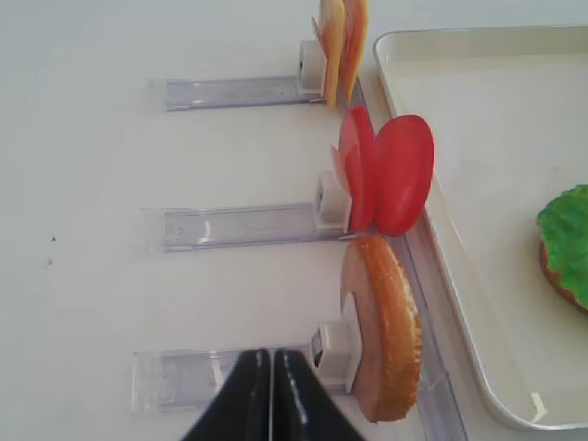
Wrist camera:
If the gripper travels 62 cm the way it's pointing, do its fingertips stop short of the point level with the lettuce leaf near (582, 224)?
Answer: Nope.
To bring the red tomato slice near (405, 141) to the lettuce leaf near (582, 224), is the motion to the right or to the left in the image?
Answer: Right.
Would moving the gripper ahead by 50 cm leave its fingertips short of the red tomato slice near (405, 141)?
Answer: Nope.
